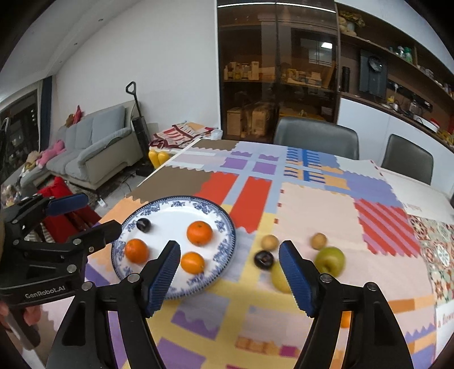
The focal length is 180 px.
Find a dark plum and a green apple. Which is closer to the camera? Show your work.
Dark plum: pixel (264, 259), depth ≈ 22.4 cm
Green apple: pixel (330, 260), depth ≈ 19.3 cm
Depths: 19.3 < 22.4
Closer: green apple
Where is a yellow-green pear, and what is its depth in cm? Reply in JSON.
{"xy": [279, 280], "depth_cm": 18.8}
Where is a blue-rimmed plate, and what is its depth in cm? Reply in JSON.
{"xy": [227, 227], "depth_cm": 28.9}
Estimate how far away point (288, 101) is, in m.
1.116
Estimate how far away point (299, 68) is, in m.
0.988
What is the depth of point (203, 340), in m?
0.154
